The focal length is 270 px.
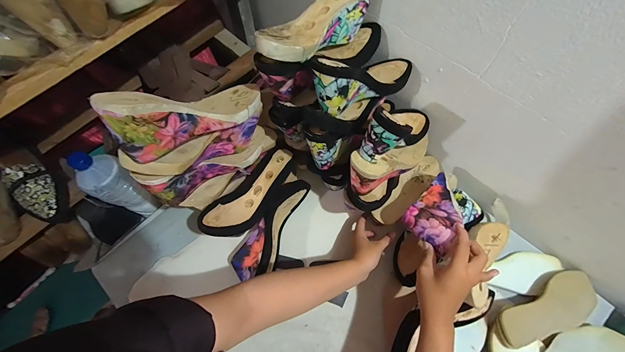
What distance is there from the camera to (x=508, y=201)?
1.860 feet

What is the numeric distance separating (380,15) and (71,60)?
49.7 centimetres

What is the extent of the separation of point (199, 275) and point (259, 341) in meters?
0.177

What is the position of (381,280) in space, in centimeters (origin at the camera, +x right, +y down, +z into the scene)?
(14.3, 21.5, 56.0)

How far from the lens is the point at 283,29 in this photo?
17.16 inches

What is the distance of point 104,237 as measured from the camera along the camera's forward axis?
707mm

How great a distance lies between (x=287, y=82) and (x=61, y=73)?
331mm

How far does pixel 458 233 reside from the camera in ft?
1.316

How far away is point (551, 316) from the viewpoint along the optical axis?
497 millimetres

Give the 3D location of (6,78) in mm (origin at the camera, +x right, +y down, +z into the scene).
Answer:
(-404, -128, 360)

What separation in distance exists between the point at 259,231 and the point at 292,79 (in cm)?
30.0

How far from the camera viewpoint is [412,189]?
0.625m

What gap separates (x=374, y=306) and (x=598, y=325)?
1.379 feet

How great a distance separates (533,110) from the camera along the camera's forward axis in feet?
1.354

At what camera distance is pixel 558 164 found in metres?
0.442

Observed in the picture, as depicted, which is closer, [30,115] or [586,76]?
[586,76]

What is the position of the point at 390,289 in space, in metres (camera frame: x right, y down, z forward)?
(0.158, 0.228, 0.548)

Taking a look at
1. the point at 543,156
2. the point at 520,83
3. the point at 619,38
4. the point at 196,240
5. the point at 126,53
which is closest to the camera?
the point at 619,38

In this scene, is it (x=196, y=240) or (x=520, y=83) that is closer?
(x=520, y=83)

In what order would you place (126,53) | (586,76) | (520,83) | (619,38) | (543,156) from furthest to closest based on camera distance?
(126,53), (543,156), (520,83), (586,76), (619,38)

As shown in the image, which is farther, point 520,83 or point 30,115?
point 30,115

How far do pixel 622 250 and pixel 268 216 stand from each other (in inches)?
24.79

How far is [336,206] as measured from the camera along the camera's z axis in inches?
25.20
